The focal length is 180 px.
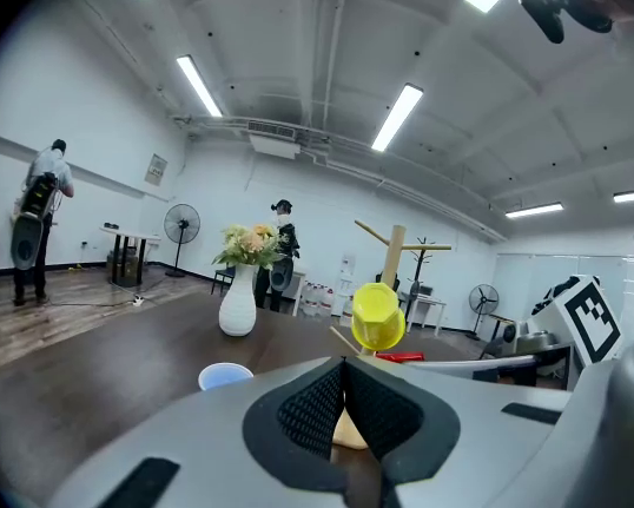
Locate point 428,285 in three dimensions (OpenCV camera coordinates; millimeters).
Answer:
(2386, 664, 3343)

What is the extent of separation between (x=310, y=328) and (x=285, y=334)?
118mm

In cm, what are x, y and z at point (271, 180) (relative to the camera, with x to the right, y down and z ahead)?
(-90.9, -144.6, 342.5)

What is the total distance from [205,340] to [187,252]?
12.232 ft

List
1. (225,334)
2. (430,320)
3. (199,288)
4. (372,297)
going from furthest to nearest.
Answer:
(430,320)
(199,288)
(225,334)
(372,297)

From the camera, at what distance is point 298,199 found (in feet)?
11.210

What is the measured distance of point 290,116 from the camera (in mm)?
2836

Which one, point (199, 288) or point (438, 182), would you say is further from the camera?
point (438, 182)

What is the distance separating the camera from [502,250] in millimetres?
3111

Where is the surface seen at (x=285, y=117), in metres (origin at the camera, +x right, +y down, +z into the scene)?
(-0.623, -2.511, 2.888)

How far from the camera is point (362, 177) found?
3121 mm

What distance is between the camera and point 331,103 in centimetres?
242.8

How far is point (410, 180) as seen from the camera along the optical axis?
131.29 inches

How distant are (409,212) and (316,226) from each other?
6.524 feet

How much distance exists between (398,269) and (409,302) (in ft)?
3.843

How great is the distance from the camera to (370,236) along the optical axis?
11.151 ft

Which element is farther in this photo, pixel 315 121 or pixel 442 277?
pixel 442 277

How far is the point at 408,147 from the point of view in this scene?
3000 millimetres

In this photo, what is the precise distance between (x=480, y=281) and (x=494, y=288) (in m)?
0.416

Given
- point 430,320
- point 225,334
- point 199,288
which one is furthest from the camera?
point 430,320

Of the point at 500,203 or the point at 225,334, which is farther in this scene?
the point at 500,203

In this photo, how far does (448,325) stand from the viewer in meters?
3.278

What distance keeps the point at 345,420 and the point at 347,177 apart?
12.350 feet
